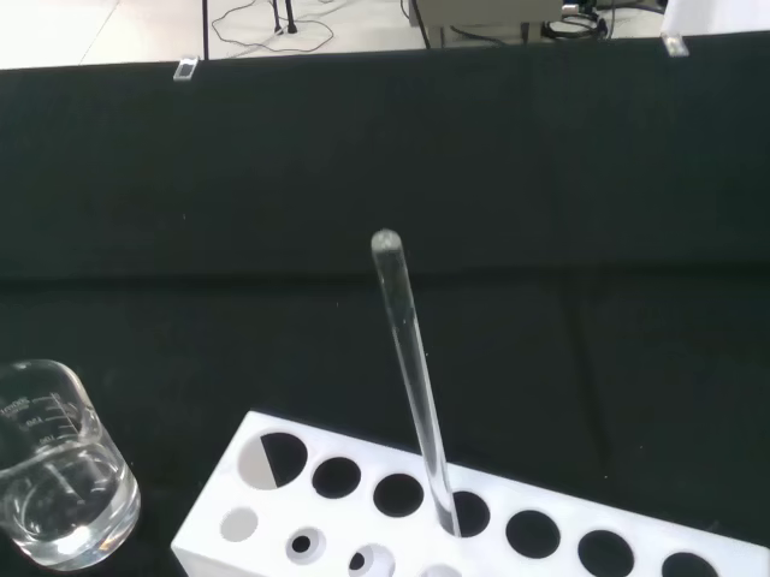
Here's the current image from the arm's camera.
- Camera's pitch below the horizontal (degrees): 45
